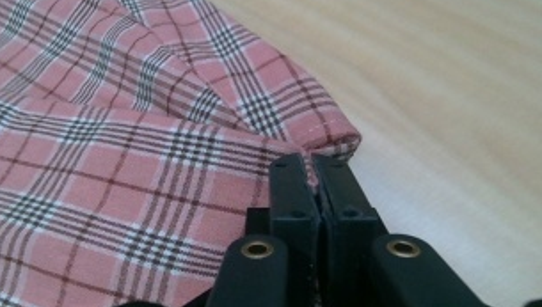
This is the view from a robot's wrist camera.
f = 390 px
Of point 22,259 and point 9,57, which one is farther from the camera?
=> point 9,57
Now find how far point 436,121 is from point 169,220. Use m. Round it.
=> 0.12
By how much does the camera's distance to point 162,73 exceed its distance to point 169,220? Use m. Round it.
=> 0.04
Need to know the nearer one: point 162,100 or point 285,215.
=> point 285,215
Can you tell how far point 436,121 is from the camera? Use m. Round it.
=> 0.18
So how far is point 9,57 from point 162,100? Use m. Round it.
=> 0.09
